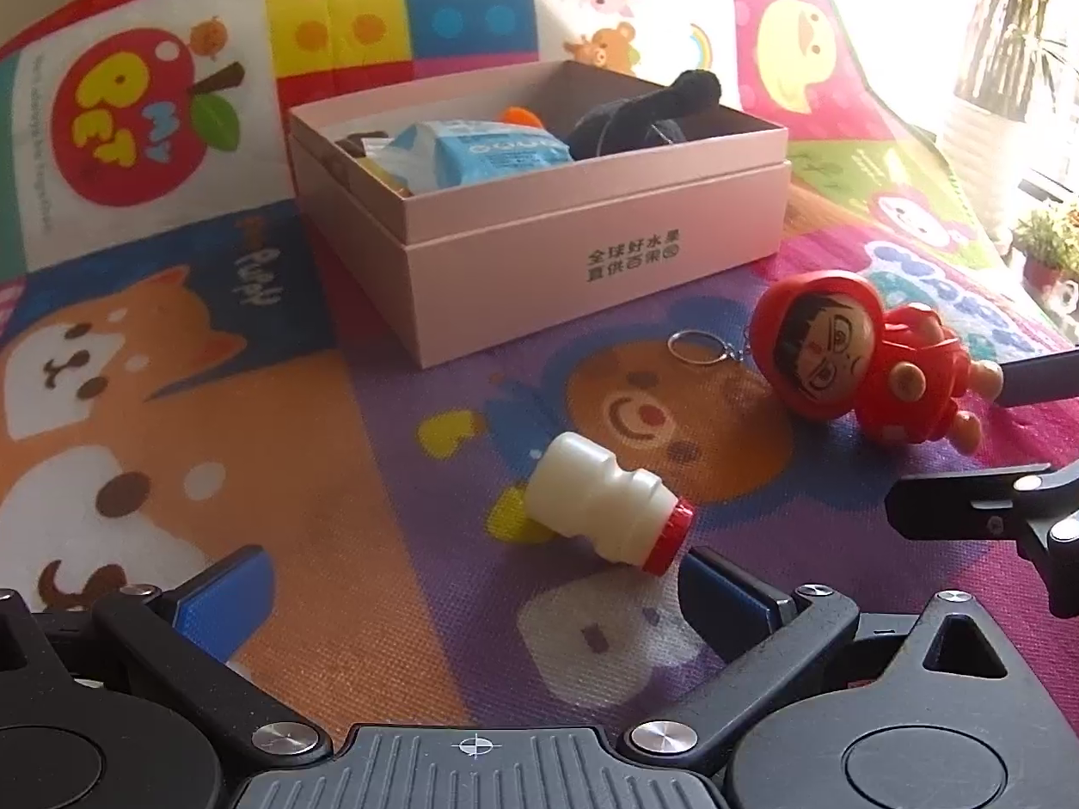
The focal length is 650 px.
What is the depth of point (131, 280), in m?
0.34
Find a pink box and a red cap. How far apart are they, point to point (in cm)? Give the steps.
Pink box: pixel (468, 268), depth ≈ 22.6 cm
Red cap: pixel (669, 543), depth ≈ 15.7 cm
Difference across the image ≈ 9.8 cm
Depth difference = 22.6 − 15.7 = 6.9 cm
Straight-line distance = √(difference across the image² + depth difference²) = √(9.8² + 6.9²) = 12.0 cm
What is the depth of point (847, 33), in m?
0.52
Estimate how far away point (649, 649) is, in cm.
15.0
